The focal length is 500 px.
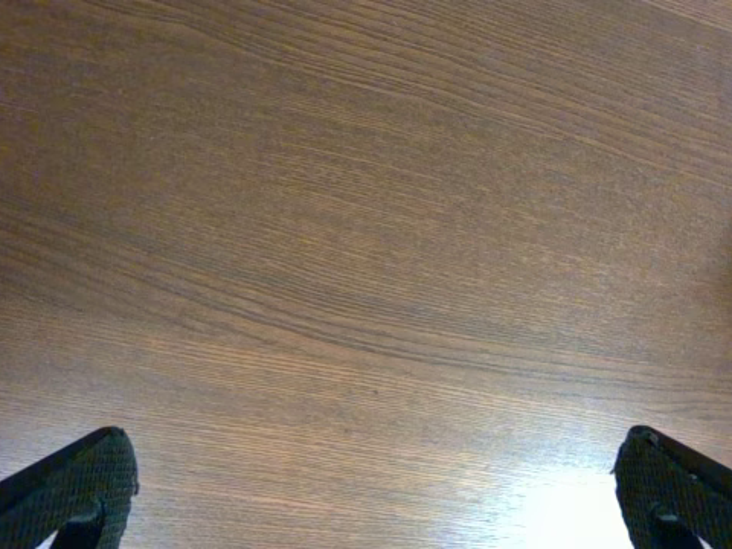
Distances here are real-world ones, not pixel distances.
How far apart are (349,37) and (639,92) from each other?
201mm

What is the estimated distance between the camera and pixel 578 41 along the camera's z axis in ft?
1.060

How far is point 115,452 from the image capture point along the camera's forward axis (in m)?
0.090

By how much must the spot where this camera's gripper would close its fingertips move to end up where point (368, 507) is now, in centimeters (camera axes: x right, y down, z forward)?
(0.0, 12.0, 23.2)

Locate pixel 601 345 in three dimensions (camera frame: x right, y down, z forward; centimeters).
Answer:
(16.6, 5.0, 34.1)

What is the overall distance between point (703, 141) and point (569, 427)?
22.4 centimetres

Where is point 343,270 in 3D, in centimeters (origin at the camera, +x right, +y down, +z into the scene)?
(-1.4, -0.2, 31.3)

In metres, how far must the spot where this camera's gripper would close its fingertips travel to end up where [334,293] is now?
0.220

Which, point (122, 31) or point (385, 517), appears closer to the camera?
point (122, 31)

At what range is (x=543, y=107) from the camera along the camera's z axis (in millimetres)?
323

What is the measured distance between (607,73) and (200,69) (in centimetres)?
26.3

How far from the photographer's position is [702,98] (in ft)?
1.111

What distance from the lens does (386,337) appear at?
320mm

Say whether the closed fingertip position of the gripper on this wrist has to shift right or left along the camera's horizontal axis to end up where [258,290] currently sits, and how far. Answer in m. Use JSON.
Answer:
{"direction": "left", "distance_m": 0.068}

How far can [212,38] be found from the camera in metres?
0.292

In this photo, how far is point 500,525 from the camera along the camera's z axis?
342 millimetres

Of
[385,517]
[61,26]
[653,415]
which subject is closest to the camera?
[61,26]

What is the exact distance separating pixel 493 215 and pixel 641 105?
0.430ft

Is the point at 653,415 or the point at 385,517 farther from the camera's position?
the point at 653,415

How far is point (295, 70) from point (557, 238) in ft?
0.659

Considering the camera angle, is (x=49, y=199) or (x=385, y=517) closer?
(x=49, y=199)

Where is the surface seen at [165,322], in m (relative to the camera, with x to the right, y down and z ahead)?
(-0.120, 0.029, 0.301)

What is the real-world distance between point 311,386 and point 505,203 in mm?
173

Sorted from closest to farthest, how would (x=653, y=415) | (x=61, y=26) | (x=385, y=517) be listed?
(x=61, y=26)
(x=385, y=517)
(x=653, y=415)

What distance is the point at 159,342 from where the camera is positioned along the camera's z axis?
30.1 cm

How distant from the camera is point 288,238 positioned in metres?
0.307

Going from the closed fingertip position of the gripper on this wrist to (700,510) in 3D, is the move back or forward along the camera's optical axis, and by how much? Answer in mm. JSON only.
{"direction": "back", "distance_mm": 25}
